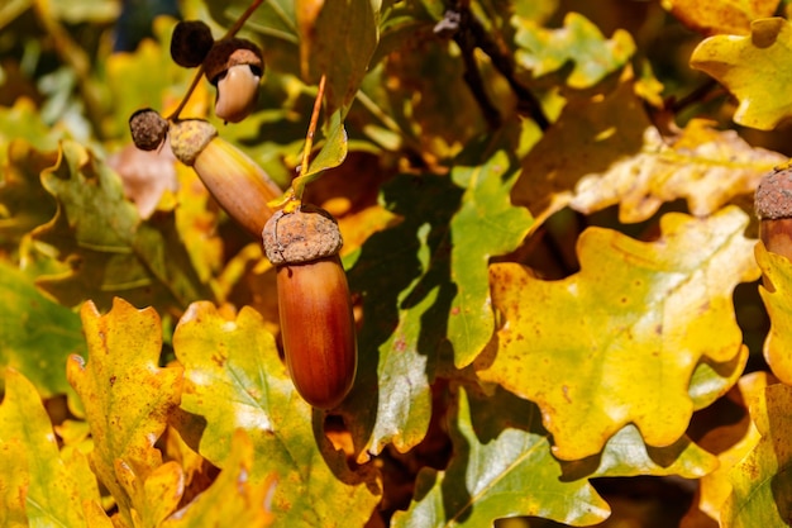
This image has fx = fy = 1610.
Query: Please tell me how long the acorn seen at column 313, row 304 is. Roughly is fine. Tell me briefly.
Result: Roughly 3 centimeters.
Query: What is the maximum extent of the cluster of acorn seen at column 251, row 207? Roughly is fine. Tell me briefly.
Result: 7 centimeters end to end.
Query: How far back from the lens is the acorn cap seen at column 301, row 236? Roughly is fine. Tell me briefly.
Result: Estimated at 27 centimeters.
